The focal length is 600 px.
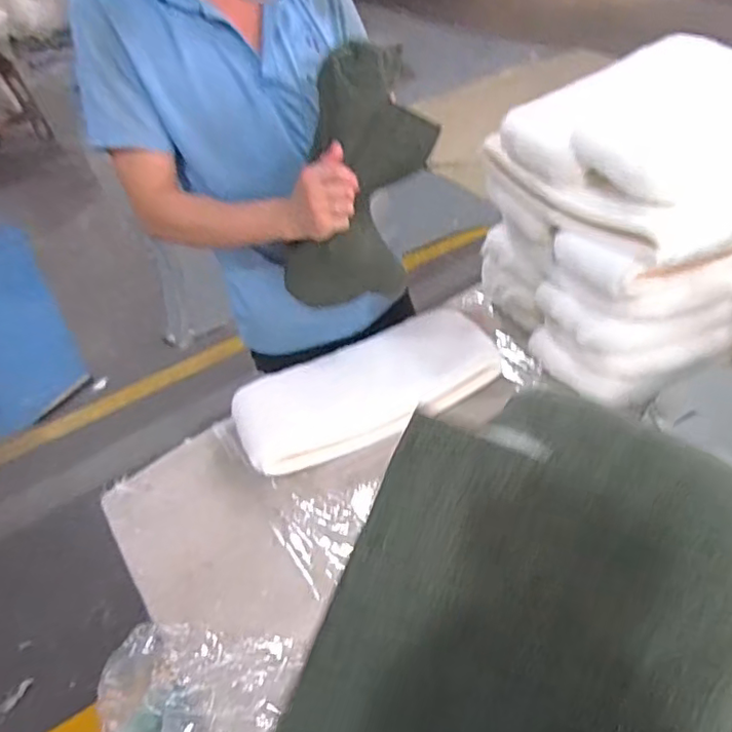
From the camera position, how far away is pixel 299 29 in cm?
107.1

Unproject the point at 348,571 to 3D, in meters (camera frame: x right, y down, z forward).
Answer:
(-0.009, 0.132, 0.367)

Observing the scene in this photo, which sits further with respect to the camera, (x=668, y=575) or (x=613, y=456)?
(x=613, y=456)

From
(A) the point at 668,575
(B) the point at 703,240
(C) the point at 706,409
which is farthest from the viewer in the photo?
(C) the point at 706,409

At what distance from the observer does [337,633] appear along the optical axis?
0.367 m

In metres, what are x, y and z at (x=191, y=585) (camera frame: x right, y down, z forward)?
(-0.240, 0.320, 0.859)

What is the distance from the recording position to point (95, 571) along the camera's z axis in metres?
1.900

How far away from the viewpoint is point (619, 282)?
0.824 m

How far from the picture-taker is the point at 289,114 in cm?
108.7

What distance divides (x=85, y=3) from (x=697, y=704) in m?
1.093

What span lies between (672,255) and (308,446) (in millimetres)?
624

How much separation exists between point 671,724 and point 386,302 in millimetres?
1038

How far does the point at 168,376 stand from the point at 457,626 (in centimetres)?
252.6

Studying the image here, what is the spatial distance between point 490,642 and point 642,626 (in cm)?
9.2

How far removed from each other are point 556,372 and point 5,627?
5.802ft

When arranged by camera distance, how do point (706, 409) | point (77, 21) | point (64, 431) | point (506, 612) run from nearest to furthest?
point (506, 612)
point (706, 409)
point (77, 21)
point (64, 431)

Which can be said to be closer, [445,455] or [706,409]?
[445,455]

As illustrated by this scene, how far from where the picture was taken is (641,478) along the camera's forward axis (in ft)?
1.060

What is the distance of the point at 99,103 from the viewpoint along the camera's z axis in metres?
1.045

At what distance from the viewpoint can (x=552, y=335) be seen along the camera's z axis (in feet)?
3.385

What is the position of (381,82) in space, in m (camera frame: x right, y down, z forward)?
(0.035, -0.380, 0.913)

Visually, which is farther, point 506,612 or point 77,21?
point 77,21

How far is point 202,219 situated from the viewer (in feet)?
3.314
